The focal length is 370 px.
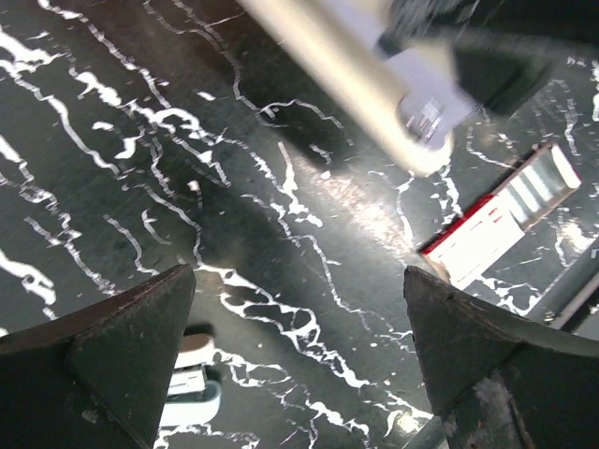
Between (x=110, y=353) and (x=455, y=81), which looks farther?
(x=455, y=81)

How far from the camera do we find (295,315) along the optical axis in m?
0.27

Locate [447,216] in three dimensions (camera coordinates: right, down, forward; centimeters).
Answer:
(11.0, -0.9, 27.3)

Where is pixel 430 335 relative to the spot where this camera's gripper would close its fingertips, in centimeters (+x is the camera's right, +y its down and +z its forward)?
(4.4, 1.6, -3.0)

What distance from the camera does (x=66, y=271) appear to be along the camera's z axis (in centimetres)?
24.2

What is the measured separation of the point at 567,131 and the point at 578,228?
7.8 centimetres

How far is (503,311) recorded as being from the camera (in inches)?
3.78

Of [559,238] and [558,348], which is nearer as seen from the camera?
[558,348]

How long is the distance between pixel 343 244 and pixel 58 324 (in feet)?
0.66

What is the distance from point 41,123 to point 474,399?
0.27m

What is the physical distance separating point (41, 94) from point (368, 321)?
0.879 ft

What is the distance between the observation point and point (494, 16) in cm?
10.3

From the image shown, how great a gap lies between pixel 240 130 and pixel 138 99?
2.65 inches

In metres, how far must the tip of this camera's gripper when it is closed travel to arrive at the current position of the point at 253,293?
0.12

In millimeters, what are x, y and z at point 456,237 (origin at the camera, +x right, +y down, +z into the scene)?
(113, 7, 264)

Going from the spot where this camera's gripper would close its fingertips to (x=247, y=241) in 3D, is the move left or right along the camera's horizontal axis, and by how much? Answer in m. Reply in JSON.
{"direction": "left", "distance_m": 0.035}

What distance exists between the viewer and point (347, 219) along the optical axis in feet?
0.86

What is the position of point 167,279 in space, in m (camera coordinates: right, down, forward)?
(-0.046, 0.018, 0.125)

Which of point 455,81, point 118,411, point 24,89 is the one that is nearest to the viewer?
point 118,411

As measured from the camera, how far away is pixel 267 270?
260mm

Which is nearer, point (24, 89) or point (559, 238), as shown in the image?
point (24, 89)

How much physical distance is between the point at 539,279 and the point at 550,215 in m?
0.05

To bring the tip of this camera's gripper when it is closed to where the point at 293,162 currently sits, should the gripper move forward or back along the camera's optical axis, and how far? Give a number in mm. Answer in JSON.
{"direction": "forward", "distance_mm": 104}

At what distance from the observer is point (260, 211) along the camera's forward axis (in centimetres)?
25.4

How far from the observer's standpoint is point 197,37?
0.771ft

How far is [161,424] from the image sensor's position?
234 mm

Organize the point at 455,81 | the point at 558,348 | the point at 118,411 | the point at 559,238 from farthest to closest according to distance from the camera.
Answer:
1. the point at 559,238
2. the point at 455,81
3. the point at 118,411
4. the point at 558,348
